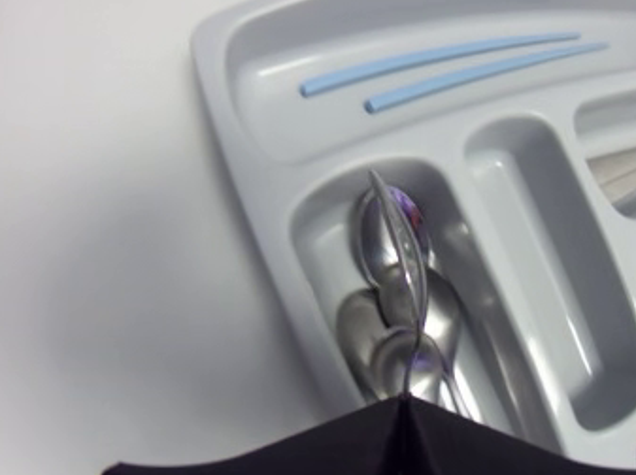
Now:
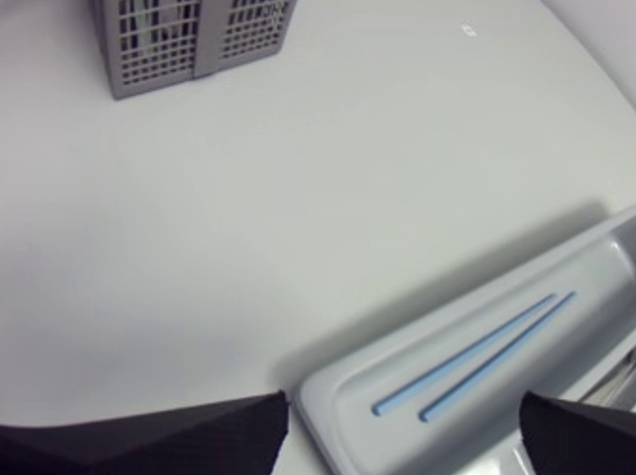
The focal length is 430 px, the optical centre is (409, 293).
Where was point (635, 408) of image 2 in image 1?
out of view
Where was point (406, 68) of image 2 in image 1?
out of view
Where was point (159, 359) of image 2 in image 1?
[83, 54]
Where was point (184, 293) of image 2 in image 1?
[125, 0]
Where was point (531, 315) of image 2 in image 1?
[543, 44]
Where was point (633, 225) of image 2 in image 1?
out of view
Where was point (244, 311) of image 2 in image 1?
[178, 5]
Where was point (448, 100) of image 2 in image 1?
out of view
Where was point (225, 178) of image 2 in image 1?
out of view
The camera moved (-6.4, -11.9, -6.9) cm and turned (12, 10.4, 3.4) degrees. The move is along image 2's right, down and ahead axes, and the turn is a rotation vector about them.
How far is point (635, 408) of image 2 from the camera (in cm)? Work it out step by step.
In image 1: out of view, so can't triangulate
Depth ≈ 30.7 cm
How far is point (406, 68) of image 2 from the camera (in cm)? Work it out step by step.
In image 1: out of view, so can't triangulate
Depth ≈ 36.2 cm
